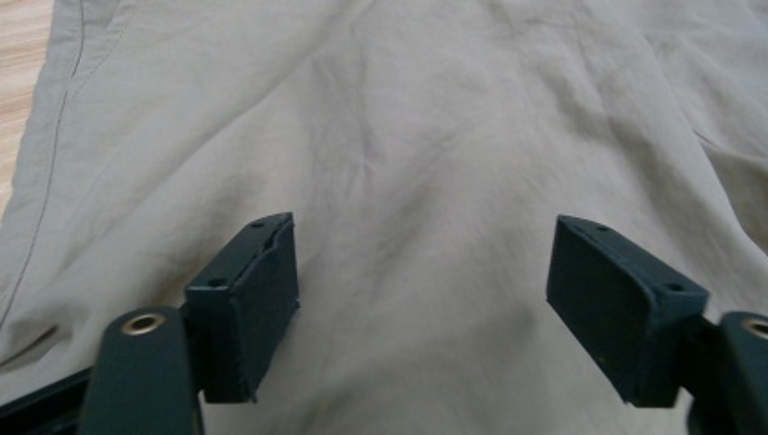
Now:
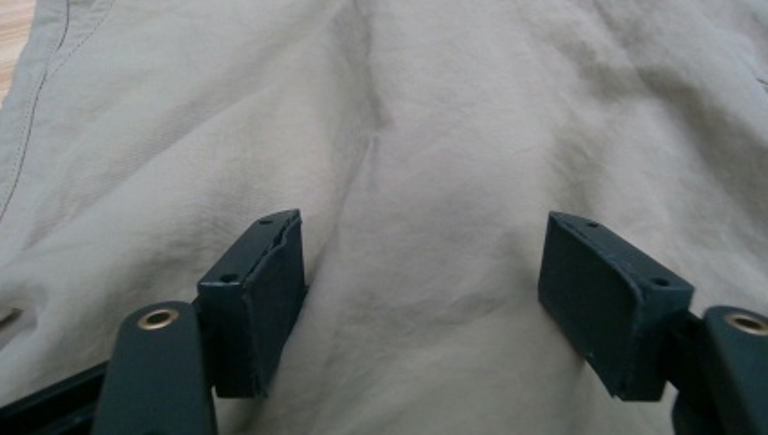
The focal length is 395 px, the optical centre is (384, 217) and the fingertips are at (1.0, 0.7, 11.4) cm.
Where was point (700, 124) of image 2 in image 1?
[652, 174]
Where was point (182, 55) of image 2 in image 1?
[192, 80]
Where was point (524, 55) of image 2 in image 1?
[511, 82]
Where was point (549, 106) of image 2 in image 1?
[530, 132]
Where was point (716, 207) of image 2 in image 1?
[658, 245]
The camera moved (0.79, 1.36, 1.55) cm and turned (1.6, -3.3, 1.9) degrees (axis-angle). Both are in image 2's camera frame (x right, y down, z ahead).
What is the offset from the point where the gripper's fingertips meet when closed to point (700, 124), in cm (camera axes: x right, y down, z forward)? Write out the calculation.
Same point in image 1: (652, 174)
Lens distortion: small
Corrected for the turn = (652, 174) rotated by (-1.6, 3.3, -1.9) degrees = (684, 174)
Disparity in y = 174 − 124 = 50 px
Pixels from centre = 174 − 217 = -43 px
Depth = (focal length × move down − pixels from centre × move ahead) ÷ disparity = (395 × 1.36 − (-43) × 1.55) ÷ 50 = (537.2 − (-66.65)) ÷ 50 = 603.85 ÷ 50 = 12.1 cm
Right of the camera = (x − centre x) × depth ÷ focal length = (700 − 384) × 12.1 ÷ 395 = 9.7 cm
Down from the camera = (y − centre y) × depth ÷ focal length = (124 − 217) × 12.1 ÷ 395 = -2.8 cm
Offset = (right, down, depth) − fingertips = (9.7, -2.8, 12.1) − (1.0, 0.7, 11.4) = (8.7, -3.5, 0.7) cm
Between the fingers? no
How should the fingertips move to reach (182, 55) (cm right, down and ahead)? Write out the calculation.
Same point in image 1: (192, 80)
Lens distortion: small
Corrected for the turn = (192, 80) rotated by (-1.6, 3.3, -1.9) degrees = (217, 101)
Disparity in y = 101 − 55 = 46 px
Pixels from centre = 101 − 217 = -116 px
Depth = (focal length × move down − pixels from centre × move ahead) ÷ disparity = (395 × 1.36 − (-116) × 1.55) ÷ 46 = (537.2 − (-179.8)) ÷ 46 = 717 ÷ 46 = 15.6 cm
Right of the camera ≈ -8.1 cm
Down from the camera ≈ -6.5 cm
Offset = (right, down, depth) − fingertips = (-8.1, -6.5, 15.6) − (1.0, 0.7, 11.4) = (-9.1, -7.2, 4.2) cm
Between the fingers? no
